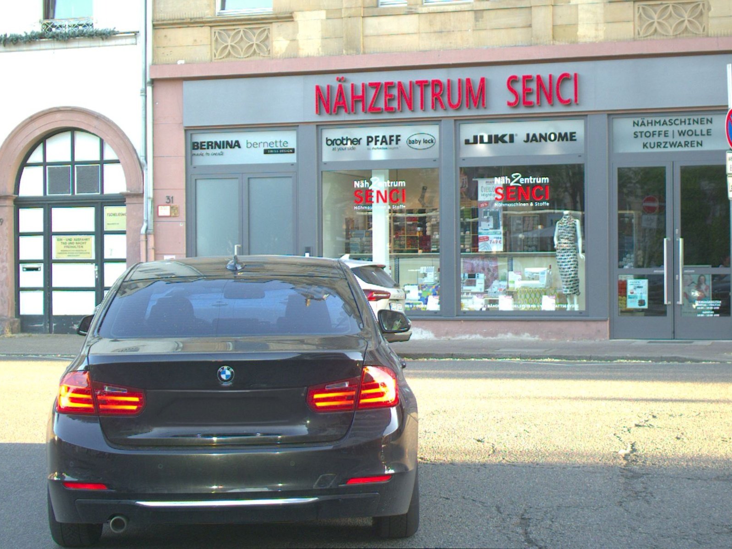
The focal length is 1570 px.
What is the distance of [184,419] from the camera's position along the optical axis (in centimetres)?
676

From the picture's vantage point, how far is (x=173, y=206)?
2695 cm

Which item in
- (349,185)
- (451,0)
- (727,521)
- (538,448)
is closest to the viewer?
(727,521)

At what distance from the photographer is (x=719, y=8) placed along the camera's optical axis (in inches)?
941

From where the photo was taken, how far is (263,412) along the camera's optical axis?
679 centimetres

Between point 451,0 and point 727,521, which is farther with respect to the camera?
point 451,0

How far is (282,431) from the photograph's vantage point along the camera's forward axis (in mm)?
6816

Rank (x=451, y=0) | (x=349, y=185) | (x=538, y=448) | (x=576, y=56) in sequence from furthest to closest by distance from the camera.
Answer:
(x=451, y=0) > (x=349, y=185) > (x=576, y=56) > (x=538, y=448)

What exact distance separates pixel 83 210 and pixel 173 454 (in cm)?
2163

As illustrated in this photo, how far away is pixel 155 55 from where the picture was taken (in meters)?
27.1

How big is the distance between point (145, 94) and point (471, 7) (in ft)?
19.7

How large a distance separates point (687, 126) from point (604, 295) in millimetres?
2887

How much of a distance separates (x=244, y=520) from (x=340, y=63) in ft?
64.5

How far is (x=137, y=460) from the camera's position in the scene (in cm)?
672

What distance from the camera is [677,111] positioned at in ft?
78.9

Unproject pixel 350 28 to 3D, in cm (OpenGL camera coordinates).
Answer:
(-25, 404, -2588)

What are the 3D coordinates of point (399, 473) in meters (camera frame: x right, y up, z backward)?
(0.14, -0.86, -6.80)

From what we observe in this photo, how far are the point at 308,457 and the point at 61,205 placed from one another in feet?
71.7

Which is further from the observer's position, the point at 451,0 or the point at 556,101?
the point at 451,0

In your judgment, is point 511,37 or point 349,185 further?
point 349,185

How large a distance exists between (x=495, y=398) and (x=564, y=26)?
11374 millimetres

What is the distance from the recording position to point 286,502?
6718 millimetres

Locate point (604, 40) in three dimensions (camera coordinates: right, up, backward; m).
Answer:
(3.73, 3.64, -24.48)
